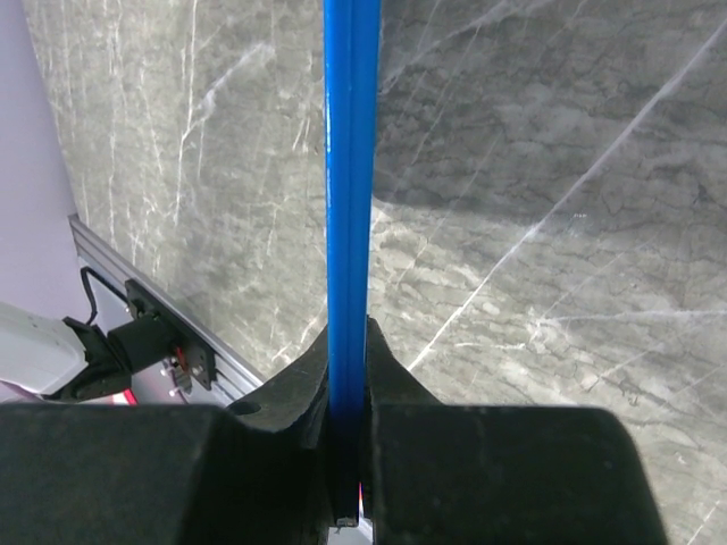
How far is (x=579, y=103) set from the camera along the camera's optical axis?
186 millimetres

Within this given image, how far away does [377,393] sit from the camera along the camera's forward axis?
0.276 ft

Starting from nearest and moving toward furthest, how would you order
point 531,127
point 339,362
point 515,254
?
point 339,362 → point 531,127 → point 515,254

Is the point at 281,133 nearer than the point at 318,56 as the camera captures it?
No

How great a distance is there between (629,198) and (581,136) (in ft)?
0.108

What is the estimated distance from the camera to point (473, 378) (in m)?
0.277

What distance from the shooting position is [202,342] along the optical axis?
528 mm

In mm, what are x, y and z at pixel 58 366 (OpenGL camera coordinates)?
(-310, -95, -436)

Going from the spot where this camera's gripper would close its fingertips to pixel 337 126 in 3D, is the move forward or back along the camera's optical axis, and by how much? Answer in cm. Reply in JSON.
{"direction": "back", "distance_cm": 8.2}

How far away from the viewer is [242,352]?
475 mm

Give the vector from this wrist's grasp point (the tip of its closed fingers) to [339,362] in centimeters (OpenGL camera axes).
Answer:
(-0.1, 0.1, 6.5)

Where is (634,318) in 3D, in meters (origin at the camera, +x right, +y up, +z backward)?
(0.119, -0.022, -0.202)

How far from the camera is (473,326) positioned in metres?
0.263

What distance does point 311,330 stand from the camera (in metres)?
0.374

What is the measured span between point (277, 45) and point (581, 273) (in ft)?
0.751

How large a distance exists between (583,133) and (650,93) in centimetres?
2.7

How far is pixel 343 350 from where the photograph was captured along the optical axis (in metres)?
0.084

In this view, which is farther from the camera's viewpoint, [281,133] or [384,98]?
[281,133]

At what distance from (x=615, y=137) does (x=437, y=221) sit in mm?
99

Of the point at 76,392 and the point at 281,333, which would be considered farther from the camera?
the point at 76,392

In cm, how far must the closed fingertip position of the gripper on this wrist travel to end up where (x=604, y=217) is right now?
12.4

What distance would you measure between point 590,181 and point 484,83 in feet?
0.218

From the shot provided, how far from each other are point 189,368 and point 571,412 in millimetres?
603

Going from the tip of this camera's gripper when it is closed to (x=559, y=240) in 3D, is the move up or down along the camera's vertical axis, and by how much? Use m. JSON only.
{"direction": "up", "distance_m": 0.033}

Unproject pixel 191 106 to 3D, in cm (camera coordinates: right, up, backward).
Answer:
(-15.3, 13.9, -37.5)

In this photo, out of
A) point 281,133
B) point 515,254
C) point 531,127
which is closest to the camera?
point 531,127

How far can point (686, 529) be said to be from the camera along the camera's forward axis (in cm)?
22.1
